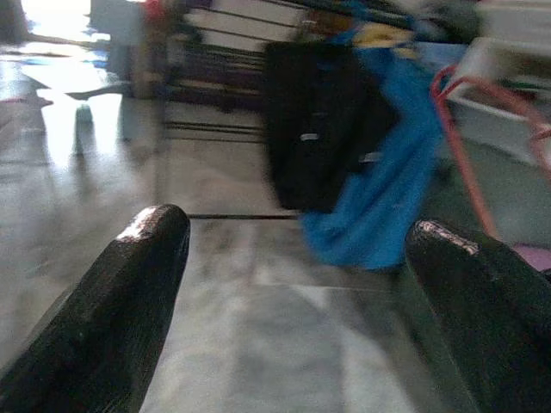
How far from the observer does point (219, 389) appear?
86.5 cm

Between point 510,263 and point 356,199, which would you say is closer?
point 510,263

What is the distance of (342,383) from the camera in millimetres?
952

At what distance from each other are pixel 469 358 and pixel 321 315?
1.100 m

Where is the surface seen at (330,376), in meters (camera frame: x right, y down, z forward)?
(0.136, 0.474, 0.958)

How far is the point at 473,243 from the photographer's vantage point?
0.256ft

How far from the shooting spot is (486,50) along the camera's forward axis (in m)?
1.031

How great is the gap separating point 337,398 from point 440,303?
964 mm

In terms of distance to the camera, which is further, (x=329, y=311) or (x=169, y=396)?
(x=329, y=311)

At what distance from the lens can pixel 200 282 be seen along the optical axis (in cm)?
110.7

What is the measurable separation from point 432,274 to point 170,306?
68 millimetres

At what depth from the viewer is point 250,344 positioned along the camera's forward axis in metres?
0.974

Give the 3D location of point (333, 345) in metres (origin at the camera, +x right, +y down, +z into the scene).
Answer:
(0.158, 0.421, 1.039)

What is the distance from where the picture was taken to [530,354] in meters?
0.061

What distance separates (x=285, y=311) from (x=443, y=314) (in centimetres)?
105.7

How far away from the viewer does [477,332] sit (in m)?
0.073

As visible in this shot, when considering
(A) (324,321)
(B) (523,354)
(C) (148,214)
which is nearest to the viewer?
(B) (523,354)

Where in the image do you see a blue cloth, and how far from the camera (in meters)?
[379, 198], 0.886 meters
